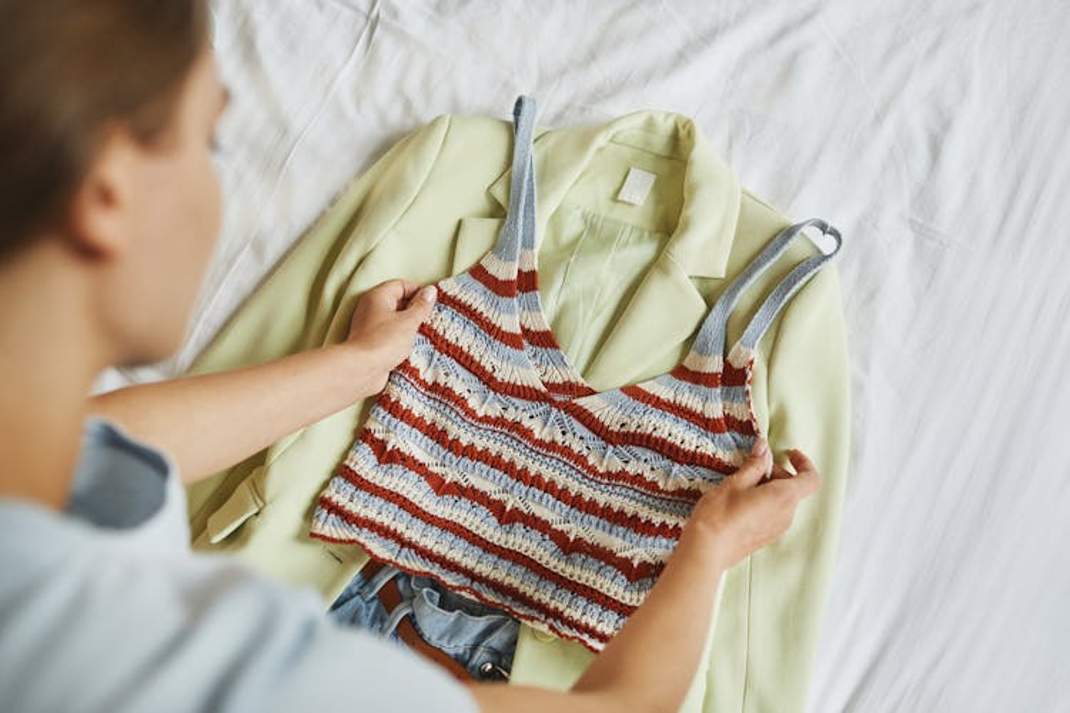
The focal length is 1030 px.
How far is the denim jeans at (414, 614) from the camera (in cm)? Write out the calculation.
Edges: (344, 587), (513, 662)
Real size ≈ 19.9 cm
Size in pixels = √((513 - 344)² + (662 - 587)²) = 185 px
Distance = focal length · real size / size in pixels = 1030 · 19.9 / 185 = 110.8 cm
